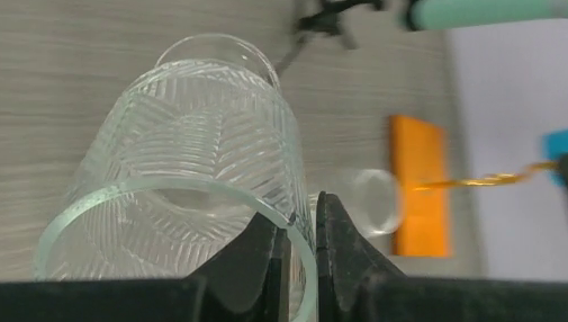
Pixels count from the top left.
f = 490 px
* **estimated 3D distance, the point at (x=277, y=226) to the point at (x=278, y=216):** 0.3 cm
* **more distant of the point at (x=277, y=226) / the point at (x=459, y=46):** the point at (x=459, y=46)
* **viewer distance to the point at (x=368, y=227):** 42.5 cm
* **lens-to-point at (x=354, y=62) distance:** 71.6 cm
* **depth of the point at (x=498, y=38):** 88.0 cm
* **estimated depth of the point at (x=267, y=195):** 11.6 cm
* **lens-to-point at (x=278, y=216) distance:** 11.5 cm
* **the point at (x=368, y=227) → the point at (x=354, y=62) length:** 35.7 cm
